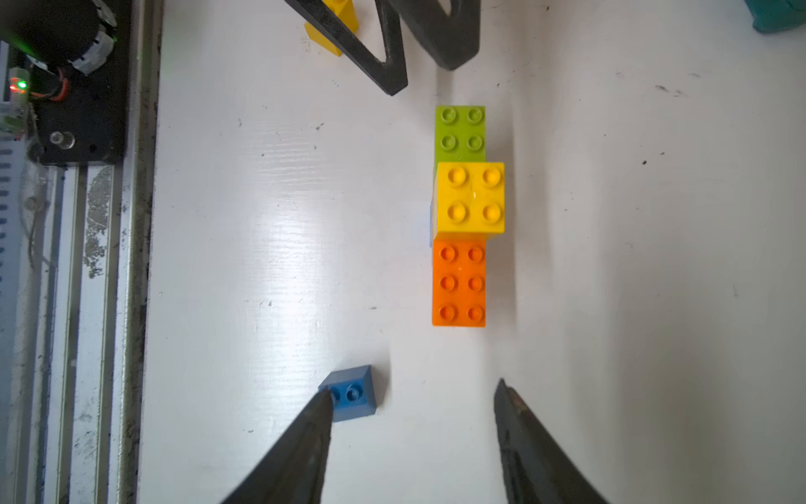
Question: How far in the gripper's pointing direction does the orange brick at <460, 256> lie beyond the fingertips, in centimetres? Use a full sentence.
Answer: Projected onto the approach axis, the distance from the fingertips to the orange brick at <460, 256> comes to 8.7 cm.

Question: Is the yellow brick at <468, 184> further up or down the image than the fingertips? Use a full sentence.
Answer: In the image, the yellow brick at <468, 184> appears further up.

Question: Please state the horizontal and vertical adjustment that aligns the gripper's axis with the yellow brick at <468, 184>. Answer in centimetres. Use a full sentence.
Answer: The sideways and vertical offset from the gripper's axis to the yellow brick at <468, 184> is 2.8 cm right and 5.3 cm up.

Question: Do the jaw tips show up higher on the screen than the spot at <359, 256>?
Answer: No.

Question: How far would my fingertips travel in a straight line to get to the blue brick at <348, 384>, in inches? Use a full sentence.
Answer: The separation between the fingertips and the blue brick at <348, 384> measures 4.5 in.

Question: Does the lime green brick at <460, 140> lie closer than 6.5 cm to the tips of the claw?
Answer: no

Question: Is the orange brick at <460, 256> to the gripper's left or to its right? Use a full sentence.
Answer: The orange brick at <460, 256> is positioned to the gripper's right.

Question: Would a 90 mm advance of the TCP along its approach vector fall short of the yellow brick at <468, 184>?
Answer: no

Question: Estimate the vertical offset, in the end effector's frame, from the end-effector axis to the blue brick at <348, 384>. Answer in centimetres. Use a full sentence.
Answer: The up/down move of the end effector in its own frame that lines it up with the blue brick at <348, 384> is 7.8 cm down.

